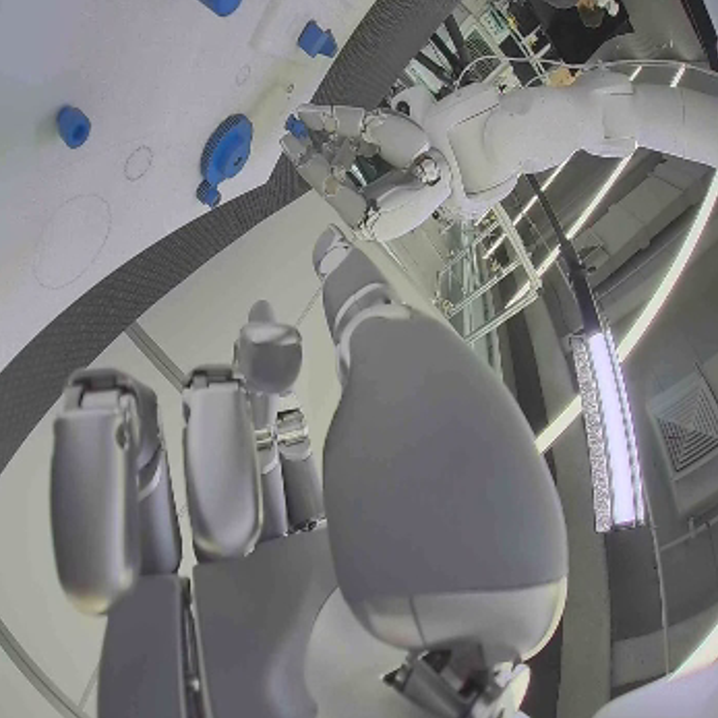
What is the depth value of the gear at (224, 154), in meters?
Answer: 0.215 meters
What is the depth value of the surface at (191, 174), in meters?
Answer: 0.210 meters
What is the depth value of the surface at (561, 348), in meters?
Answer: 2.264 meters
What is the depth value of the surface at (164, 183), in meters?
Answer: 0.183 meters
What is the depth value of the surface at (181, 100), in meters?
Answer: 0.138 meters
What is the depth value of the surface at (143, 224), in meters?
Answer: 0.191 meters
